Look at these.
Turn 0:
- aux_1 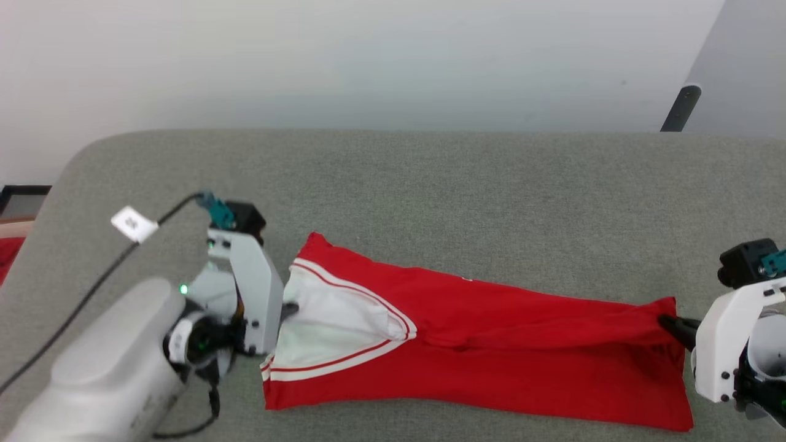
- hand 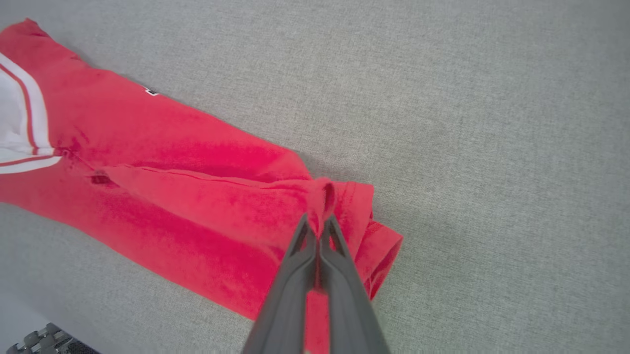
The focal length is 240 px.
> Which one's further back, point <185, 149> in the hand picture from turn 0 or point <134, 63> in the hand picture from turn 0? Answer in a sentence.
Point <134, 63> in the hand picture from turn 0 sits farther back.
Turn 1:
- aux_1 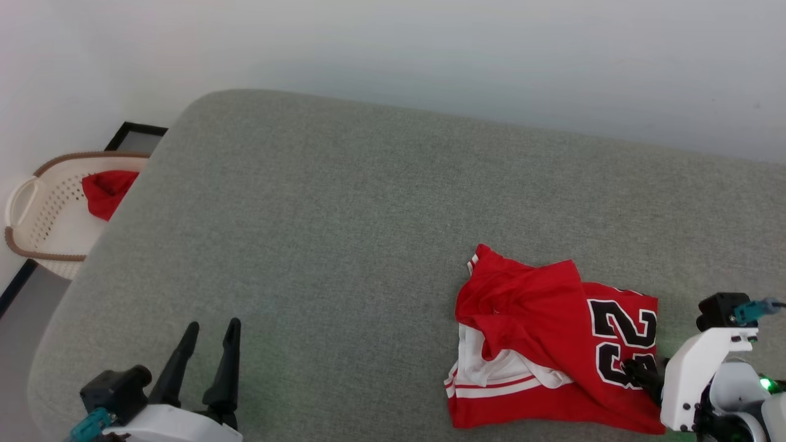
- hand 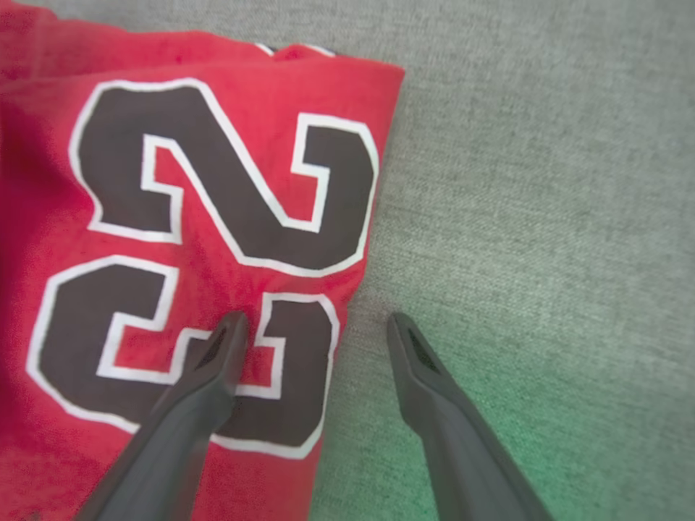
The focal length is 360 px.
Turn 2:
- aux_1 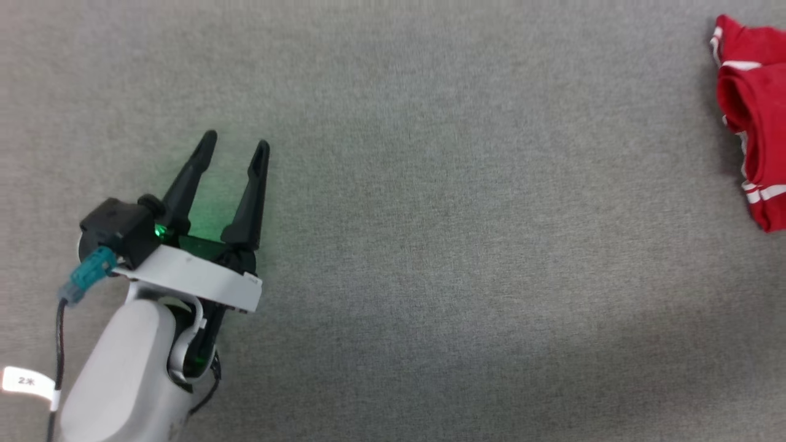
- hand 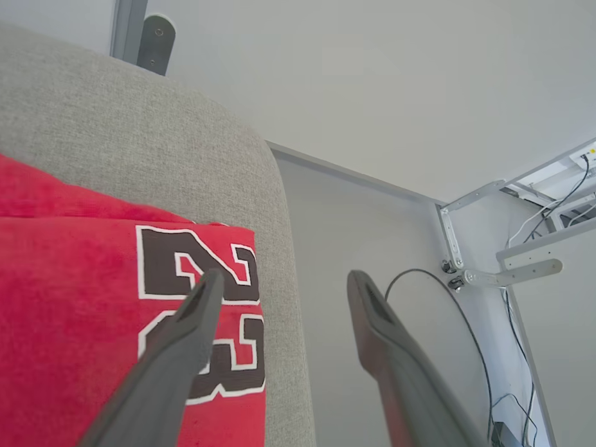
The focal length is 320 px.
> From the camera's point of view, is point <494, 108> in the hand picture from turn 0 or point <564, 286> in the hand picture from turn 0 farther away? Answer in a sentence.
The farther one is point <494, 108> in the hand picture from turn 0.
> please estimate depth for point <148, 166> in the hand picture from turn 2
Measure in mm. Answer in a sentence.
I'd say 234 mm.
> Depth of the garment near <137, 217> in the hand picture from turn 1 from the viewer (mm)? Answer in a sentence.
I'd say 85 mm.
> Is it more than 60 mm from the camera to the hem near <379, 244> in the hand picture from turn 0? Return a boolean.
true
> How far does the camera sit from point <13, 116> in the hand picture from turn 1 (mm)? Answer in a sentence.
It's 81 mm away.
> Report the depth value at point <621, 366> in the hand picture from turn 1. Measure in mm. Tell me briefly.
Estimated at 96 mm.
